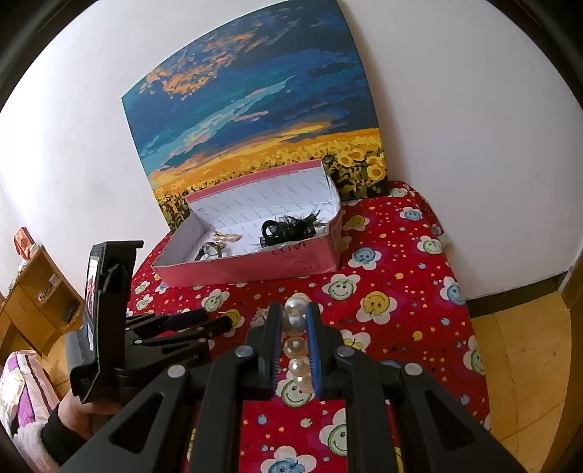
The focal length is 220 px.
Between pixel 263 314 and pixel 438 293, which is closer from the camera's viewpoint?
pixel 438 293

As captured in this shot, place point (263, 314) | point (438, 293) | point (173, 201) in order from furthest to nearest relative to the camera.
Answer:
point (173, 201) > point (263, 314) > point (438, 293)

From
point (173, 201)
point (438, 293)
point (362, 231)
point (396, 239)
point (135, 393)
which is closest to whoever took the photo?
point (135, 393)

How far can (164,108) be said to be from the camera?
1.081 feet

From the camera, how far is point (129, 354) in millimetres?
121

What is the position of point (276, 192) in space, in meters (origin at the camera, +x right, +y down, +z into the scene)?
(-0.027, -0.104, 0.377)

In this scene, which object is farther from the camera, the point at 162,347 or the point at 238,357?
the point at 162,347

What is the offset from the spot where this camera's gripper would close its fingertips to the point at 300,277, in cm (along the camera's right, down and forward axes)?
(0.9, -0.7, 13.6)

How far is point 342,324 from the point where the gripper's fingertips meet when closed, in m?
0.091

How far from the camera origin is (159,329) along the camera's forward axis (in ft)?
0.670

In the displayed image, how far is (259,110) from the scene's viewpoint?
31.7 cm

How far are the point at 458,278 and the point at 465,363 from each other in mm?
514

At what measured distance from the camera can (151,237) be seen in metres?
0.618

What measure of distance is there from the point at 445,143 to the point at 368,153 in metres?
0.176

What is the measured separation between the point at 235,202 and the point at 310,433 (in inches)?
14.93

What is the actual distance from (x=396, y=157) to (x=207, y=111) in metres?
0.362

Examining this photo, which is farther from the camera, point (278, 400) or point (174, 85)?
point (174, 85)

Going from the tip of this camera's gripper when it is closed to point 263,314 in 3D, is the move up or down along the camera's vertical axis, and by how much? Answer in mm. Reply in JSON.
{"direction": "down", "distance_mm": 30}

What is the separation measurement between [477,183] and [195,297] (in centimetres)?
58.2

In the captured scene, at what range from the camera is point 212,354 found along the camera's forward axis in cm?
21.3

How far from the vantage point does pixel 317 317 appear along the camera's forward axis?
0.105 m

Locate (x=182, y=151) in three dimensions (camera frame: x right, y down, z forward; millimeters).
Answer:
(-223, -204, 381)

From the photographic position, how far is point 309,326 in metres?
0.103

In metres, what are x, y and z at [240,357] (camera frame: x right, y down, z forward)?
(-0.019, 0.039, 0.075)

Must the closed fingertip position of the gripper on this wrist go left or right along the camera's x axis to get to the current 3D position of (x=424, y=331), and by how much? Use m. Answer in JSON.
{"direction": "right", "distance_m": 0.115}

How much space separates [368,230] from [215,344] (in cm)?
24.3

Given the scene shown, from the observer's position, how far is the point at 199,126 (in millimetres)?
346
